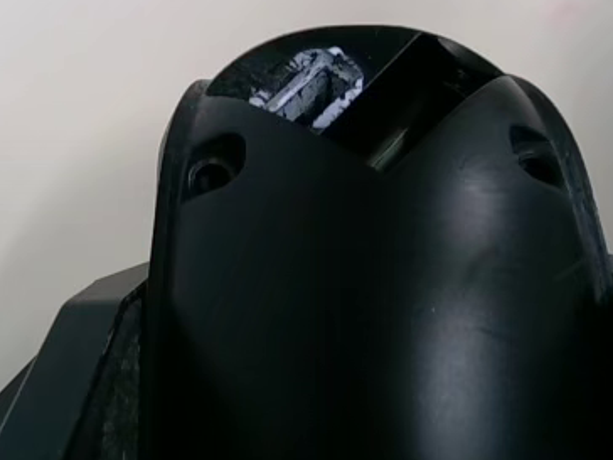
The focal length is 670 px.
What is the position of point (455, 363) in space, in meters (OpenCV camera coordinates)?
(0.017, 0.015, 0.075)

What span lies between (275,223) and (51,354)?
29 mm

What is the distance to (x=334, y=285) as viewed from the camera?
78mm

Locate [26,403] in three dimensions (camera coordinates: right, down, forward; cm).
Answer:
(-2.6, 1.6, 6.2)

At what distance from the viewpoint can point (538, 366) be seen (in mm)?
76

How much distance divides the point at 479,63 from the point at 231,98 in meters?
0.039

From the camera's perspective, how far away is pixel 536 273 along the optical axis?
0.080 metres

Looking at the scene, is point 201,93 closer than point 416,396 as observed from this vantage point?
No

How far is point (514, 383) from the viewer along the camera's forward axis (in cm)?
7.5

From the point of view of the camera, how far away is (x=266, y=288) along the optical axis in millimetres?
77

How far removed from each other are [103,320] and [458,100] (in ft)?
0.190

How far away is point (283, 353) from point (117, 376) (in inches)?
0.70

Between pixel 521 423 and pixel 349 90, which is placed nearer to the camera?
pixel 521 423

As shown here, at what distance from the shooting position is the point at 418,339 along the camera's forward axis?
7.6 cm

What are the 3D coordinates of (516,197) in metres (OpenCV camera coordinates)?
(0.027, -0.004, 0.084)

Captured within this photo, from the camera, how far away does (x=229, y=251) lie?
0.261 ft

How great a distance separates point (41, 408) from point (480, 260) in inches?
2.00

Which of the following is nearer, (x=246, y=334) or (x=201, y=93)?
(x=246, y=334)

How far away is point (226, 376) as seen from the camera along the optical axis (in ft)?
0.237

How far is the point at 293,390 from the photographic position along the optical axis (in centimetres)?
7.2

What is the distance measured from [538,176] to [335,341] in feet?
0.125
